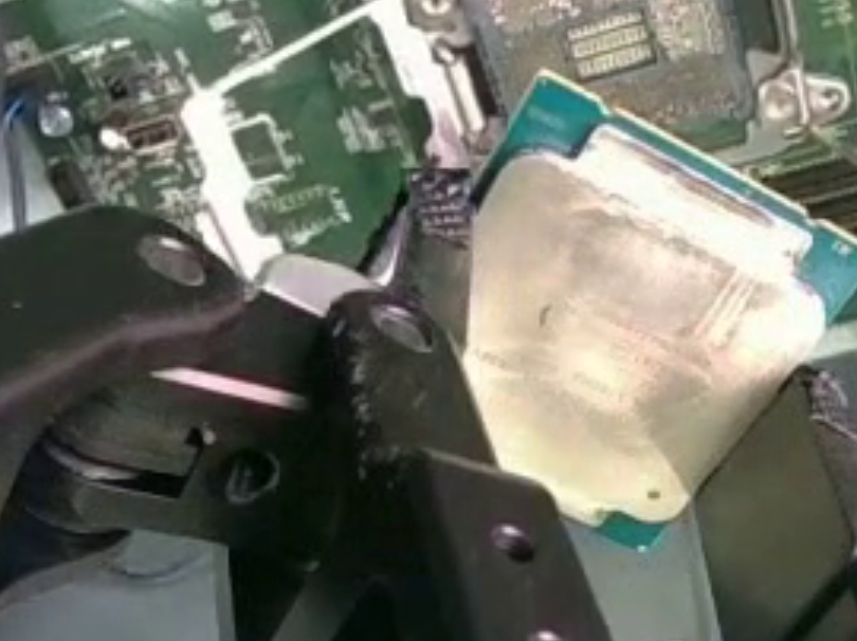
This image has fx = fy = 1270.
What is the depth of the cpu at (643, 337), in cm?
15.1
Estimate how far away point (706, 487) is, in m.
0.157
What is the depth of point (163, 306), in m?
0.098
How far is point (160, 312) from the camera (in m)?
0.097
